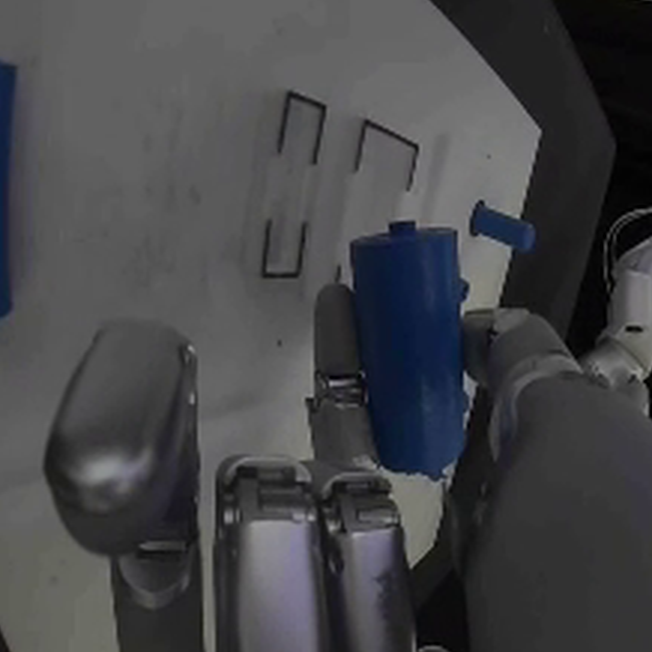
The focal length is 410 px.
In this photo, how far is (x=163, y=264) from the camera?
0.14 m

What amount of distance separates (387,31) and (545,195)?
0.28 metres

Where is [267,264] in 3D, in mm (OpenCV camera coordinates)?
(-23, -19, 158)

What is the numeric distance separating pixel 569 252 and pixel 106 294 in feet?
1.81

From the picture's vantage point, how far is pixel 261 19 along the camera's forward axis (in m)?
0.14

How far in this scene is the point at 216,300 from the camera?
0.16 meters

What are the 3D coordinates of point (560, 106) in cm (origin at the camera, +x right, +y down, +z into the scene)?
(22.1, -18.7, 34.2)

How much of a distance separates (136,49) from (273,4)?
0.171 feet

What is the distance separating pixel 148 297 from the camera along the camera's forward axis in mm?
137

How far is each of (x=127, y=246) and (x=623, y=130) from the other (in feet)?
4.83

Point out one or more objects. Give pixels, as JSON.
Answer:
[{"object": "peg", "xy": [411, 348]}]

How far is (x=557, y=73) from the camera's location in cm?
32.0

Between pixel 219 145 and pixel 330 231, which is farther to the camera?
pixel 330 231

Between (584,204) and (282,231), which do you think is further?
(584,204)

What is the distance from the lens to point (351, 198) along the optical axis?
0.17 metres

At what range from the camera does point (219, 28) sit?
0.13 meters

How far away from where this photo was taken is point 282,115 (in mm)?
141

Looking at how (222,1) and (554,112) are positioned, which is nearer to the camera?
(222,1)
